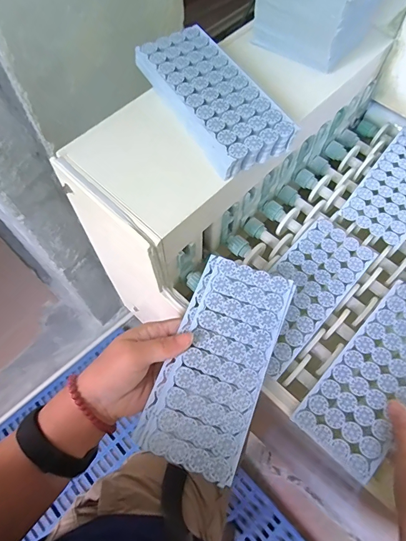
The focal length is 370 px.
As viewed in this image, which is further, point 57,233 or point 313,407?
point 57,233

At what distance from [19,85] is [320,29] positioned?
43.3 cm

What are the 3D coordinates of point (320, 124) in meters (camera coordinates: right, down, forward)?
(0.144, -0.179, 0.456)

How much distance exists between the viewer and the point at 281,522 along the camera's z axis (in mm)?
1093

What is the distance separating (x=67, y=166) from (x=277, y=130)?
20.9 centimetres

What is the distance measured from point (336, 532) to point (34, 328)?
3.791 feet

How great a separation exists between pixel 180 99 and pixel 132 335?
23.9 cm

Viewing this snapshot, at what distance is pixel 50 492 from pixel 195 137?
36.6 centimetres

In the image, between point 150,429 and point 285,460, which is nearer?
point 150,429

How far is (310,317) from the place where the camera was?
39.4 cm

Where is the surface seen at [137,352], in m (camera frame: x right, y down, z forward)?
(-0.057, 0.071, 0.327)

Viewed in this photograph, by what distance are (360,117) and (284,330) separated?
14.57 inches

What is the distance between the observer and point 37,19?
51.3 cm

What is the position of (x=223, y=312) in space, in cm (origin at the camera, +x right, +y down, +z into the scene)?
(2.0, 4.1, 36.2)

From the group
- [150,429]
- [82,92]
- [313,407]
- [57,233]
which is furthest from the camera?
[57,233]

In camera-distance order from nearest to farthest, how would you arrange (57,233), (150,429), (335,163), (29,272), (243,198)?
(150,429) < (243,198) < (335,163) < (57,233) < (29,272)

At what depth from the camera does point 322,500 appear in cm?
109.5

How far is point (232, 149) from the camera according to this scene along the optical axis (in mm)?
349

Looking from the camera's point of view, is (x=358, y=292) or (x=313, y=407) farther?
(x=358, y=292)

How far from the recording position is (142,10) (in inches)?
24.70

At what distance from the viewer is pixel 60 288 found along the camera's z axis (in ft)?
4.794

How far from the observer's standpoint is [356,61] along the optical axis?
44.1 centimetres

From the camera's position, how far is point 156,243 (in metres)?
0.335
